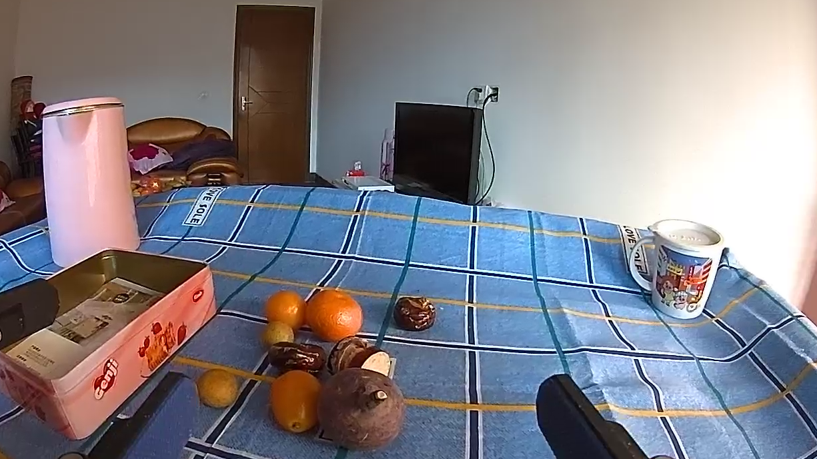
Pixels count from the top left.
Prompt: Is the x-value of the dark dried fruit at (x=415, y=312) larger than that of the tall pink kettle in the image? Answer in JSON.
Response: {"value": "yes"}

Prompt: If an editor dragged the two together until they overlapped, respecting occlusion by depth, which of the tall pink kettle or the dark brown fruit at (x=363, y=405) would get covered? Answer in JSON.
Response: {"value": "the tall pink kettle"}

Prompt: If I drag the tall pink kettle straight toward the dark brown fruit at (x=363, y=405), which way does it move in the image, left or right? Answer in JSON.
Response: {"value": "right"}

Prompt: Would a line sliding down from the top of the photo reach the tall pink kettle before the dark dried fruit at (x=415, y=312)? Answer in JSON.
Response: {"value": "yes"}

